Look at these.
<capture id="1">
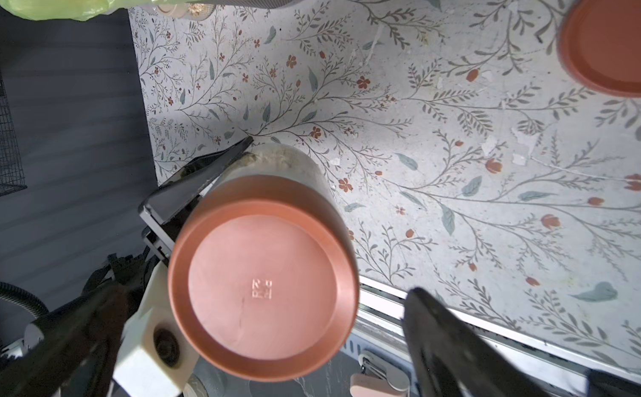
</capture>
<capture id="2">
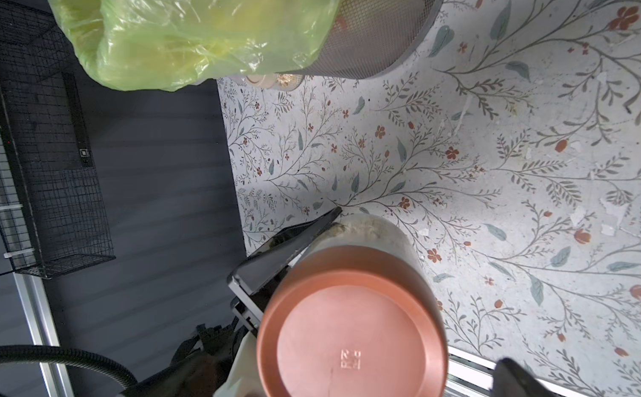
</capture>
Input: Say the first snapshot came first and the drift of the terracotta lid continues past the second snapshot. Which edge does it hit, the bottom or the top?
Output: the bottom
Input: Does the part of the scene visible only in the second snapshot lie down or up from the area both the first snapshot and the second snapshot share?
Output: up
